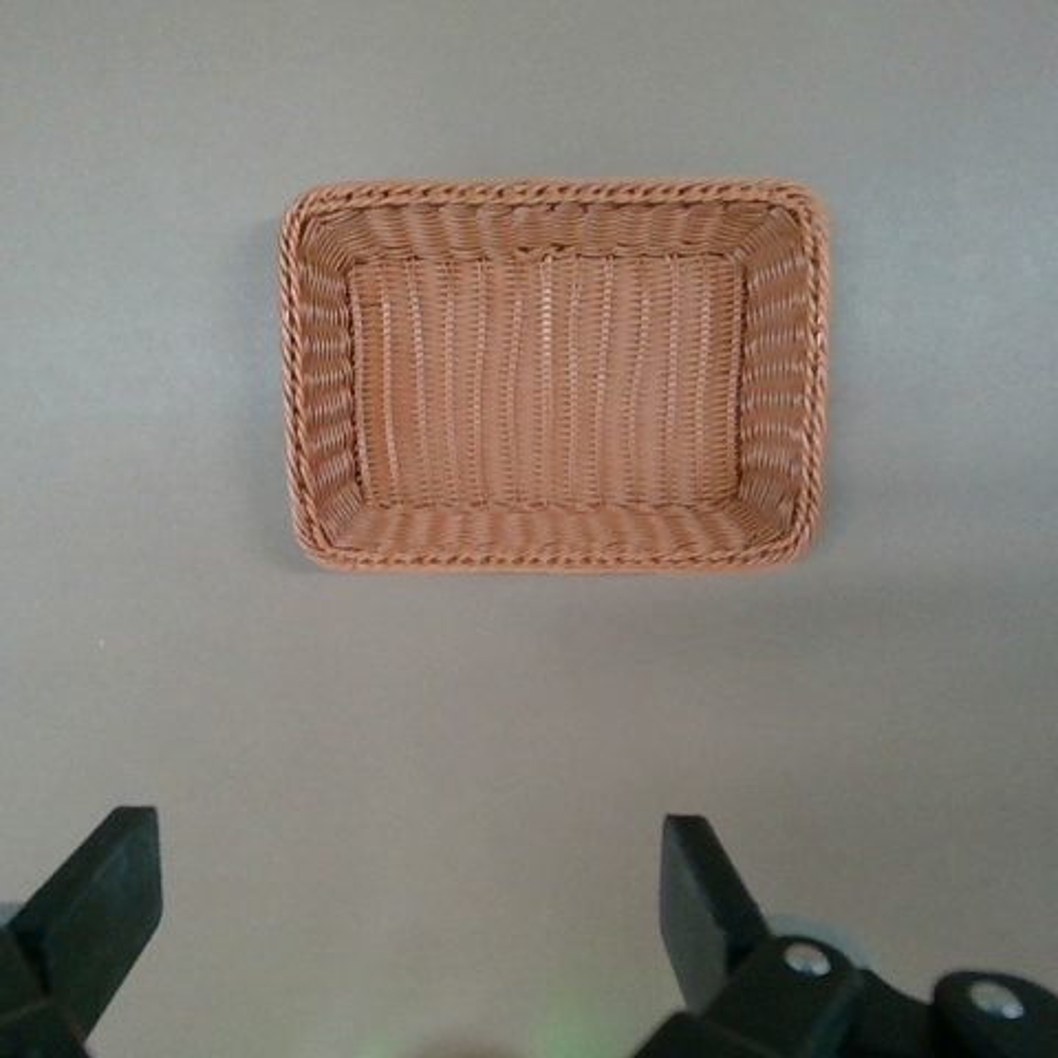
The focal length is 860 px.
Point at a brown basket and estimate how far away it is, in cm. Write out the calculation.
Location: (543, 373)
Edges: (286, 379), (826, 373)
Size in pixels = √((826 − 286)² + (379 − 373)²) = 540 px
Real size ≈ 34.4 cm
Depth = focal length × real size / size in pixels = 860 × 34.4 / 540 = 54.8 cm
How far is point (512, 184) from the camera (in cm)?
53.1
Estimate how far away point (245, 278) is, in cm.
60.6
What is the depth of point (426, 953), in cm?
68.4
